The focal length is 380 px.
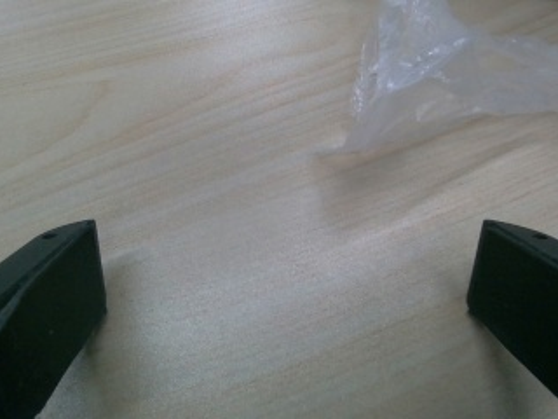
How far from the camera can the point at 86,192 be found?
111mm

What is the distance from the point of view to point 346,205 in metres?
0.118

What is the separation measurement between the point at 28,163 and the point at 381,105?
118 mm

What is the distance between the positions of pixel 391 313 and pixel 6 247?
0.359ft

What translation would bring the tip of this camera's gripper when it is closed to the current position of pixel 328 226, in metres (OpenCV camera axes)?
(0.014, -0.003, 0.000)

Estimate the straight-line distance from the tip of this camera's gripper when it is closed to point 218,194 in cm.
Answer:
2.2

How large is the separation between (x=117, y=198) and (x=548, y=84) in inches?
6.17

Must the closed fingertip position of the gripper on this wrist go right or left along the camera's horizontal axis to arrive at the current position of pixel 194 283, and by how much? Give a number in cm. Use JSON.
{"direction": "left", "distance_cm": 2.3}

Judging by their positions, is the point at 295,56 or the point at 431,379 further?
the point at 295,56

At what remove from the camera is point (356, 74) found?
0.465 ft

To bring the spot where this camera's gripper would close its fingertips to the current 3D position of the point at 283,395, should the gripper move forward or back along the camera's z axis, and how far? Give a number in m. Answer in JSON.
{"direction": "back", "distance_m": 0.021}

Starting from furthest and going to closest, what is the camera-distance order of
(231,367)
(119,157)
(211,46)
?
(211,46), (119,157), (231,367)

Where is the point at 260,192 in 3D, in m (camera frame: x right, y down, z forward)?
(-0.006, -0.005, 0.117)

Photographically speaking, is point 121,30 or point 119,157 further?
point 121,30

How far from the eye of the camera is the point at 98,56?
5.33 inches

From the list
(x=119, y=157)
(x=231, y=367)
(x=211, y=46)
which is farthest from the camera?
(x=211, y=46)

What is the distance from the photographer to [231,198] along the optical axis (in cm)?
11.5

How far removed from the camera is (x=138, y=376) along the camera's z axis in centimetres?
9.1

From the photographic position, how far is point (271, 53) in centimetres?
14.3

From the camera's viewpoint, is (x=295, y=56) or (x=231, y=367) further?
(x=295, y=56)

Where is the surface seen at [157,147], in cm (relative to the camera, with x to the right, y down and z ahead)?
(-3.9, -2.0, 12.0)

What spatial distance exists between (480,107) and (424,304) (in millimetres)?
76

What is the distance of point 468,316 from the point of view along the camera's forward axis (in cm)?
10.6

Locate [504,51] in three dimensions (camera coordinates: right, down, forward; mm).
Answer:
(86, -61, 152)

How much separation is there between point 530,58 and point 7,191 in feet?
0.625

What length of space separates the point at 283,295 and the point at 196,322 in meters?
0.024

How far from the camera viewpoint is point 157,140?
0.122 meters
